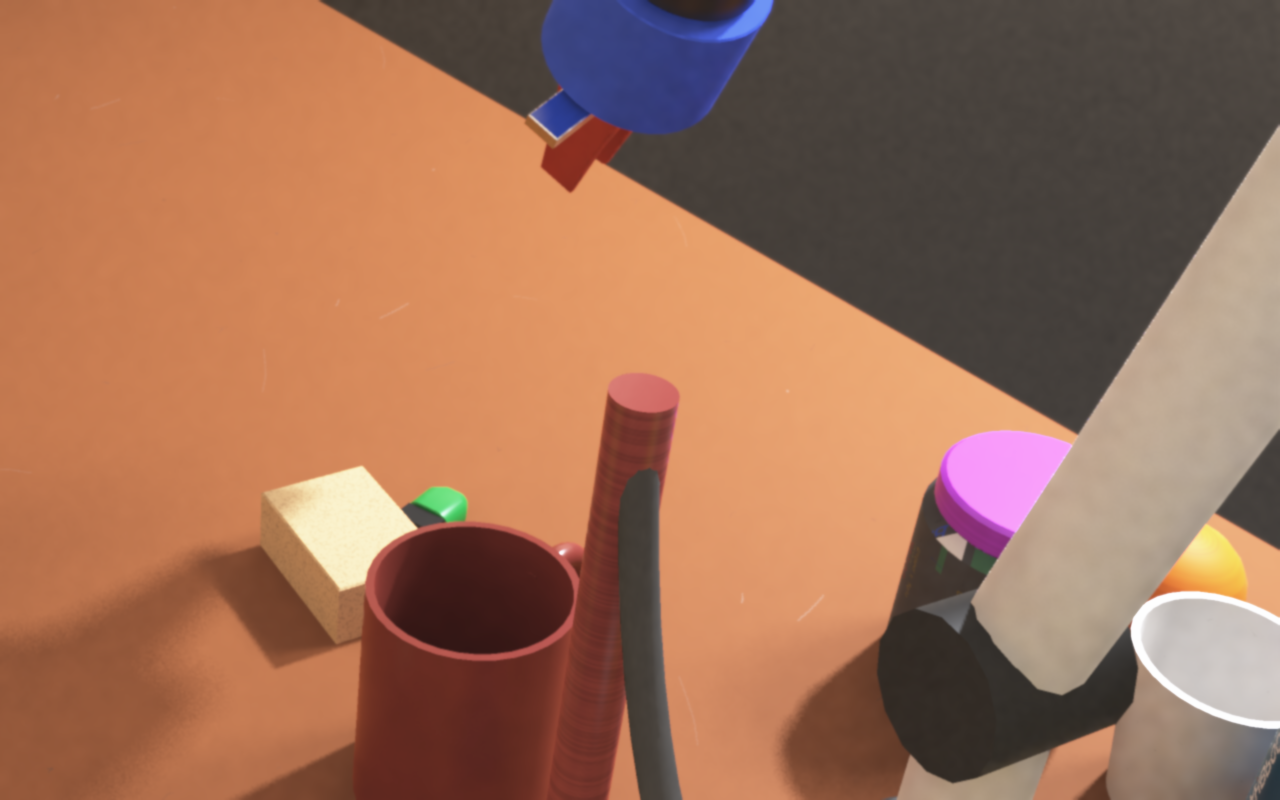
Which is farther from the spot the photo was taken from, the box seen at <330, 542> or the mug seen at <463, 699>?

The box

Camera-to-spot at pixel <1166, 614> range?

26.5 inches

Distance, the mug seen at <463, 699> to the spot at pixel <626, 150>?

107.4 inches

distance camera the spot at pixel <51, 110>

42.2 inches

please estimate depth for the spot at pixel <287, 568>

28.3 inches

Checking: how far is the box seen at <330, 542> from the spot at pixel <764, 155>?

105.5 inches

how much deeper in the frame is the spot at pixel <626, 150> than the spot at pixel <583, 671>

109.2 inches

